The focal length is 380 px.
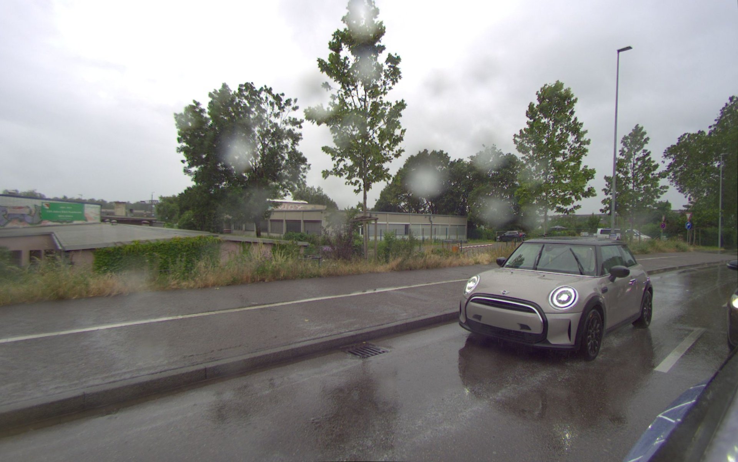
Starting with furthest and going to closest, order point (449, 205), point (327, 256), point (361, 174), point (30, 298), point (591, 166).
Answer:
point (449, 205) → point (591, 166) → point (361, 174) → point (327, 256) → point (30, 298)

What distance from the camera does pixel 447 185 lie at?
7121 cm

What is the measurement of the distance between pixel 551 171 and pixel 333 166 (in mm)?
12735

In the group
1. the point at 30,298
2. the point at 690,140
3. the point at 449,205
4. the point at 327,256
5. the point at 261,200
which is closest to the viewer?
the point at 30,298

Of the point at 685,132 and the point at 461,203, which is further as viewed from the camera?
the point at 461,203

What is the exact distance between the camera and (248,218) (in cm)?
3620

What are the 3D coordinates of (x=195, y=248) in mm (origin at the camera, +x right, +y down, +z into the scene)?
(-8266, 1049, 18705)

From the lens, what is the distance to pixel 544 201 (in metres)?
19.8

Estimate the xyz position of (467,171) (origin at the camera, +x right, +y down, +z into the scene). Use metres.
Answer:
(18.78, -9.63, 69.51)

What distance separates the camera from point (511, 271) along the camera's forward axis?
5.35m

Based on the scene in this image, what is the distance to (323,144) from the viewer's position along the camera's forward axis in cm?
1306

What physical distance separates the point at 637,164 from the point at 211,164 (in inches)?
1235

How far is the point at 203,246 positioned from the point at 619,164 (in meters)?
28.2

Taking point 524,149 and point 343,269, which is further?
point 524,149

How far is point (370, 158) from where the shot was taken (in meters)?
12.7

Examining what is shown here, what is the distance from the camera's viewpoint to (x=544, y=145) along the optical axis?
1914 cm

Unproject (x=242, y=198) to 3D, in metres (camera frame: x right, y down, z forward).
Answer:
(-9.76, -2.18, 30.65)

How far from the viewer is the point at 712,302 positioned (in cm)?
835

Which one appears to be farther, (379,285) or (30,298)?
(379,285)

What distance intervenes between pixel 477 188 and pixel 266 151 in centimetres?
3678

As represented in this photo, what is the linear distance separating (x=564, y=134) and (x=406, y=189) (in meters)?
55.4

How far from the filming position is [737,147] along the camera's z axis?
4153cm

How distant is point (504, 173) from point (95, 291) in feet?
203
